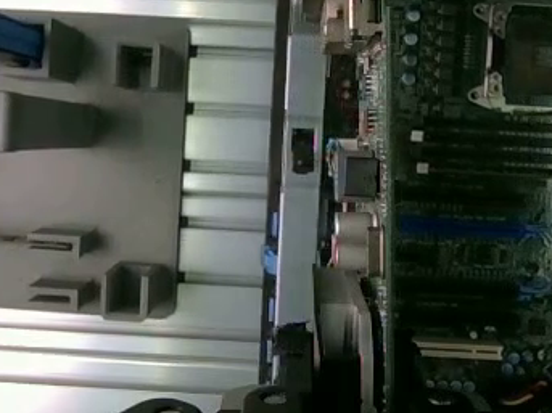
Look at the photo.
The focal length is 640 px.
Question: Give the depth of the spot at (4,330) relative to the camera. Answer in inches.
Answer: 18.6 in

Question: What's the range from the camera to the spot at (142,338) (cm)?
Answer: 46.5 cm

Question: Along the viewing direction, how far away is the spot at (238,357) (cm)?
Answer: 46.0 cm

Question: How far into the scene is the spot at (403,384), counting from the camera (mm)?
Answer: 122 mm

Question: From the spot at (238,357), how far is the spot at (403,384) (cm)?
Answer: 35.0 cm

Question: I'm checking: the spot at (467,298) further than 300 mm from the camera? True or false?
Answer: true

